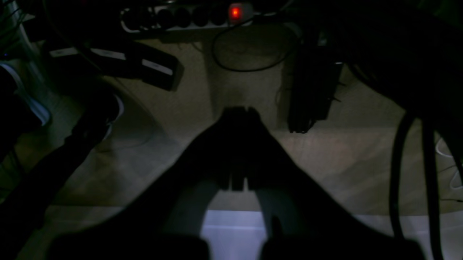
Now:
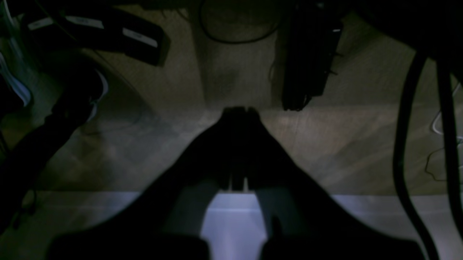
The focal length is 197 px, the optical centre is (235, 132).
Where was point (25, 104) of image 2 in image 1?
[43, 124]
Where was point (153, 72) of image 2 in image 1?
[166, 96]
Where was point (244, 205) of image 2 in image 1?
[250, 223]
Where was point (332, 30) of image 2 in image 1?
[335, 62]
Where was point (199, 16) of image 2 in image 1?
[211, 48]
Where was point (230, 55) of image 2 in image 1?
[239, 82]
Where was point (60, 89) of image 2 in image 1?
[78, 110]
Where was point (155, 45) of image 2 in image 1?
[170, 73]
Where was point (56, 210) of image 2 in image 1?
[64, 225]
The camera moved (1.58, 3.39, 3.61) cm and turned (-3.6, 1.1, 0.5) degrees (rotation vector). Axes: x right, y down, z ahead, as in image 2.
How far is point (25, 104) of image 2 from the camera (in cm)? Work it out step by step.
Same point in image 1: (43, 124)
Lens distortion: too large to triangulate
Estimated depth ≈ 81.5 cm
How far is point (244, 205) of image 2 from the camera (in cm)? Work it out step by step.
Same point in image 1: (250, 223)
Lens distortion: small
With the camera's turn undone = (250, 223) rotated by (3.6, -1.1, -0.5) degrees = (247, 208)
Parallax in x = 247 - 244 = 3 px, too small to triangulate
Estimated depth ≈ 127.6 cm
